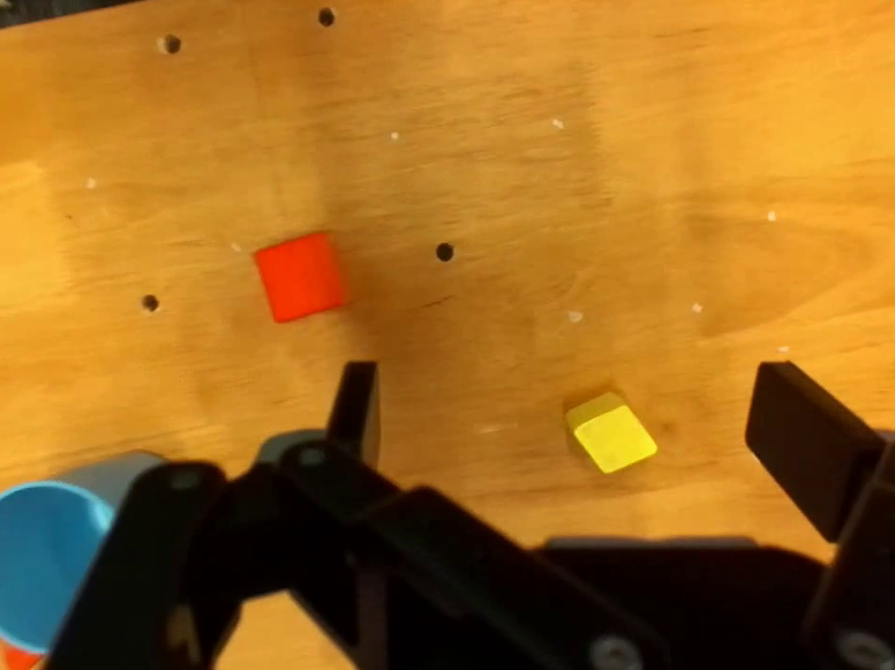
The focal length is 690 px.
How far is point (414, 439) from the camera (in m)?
0.37
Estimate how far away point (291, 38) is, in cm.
35.8
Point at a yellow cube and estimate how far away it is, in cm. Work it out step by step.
Location: (616, 439)
Endpoints: (585, 400), (631, 464)
Size in pixels = √((631 − 585)² + (464 − 400)²) = 79 px
Real size ≈ 4.0 cm
Distance = focal length × real size / size in pixels = 690 × 4.0 / 79 = 34.9 cm
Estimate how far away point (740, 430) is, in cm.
36.4
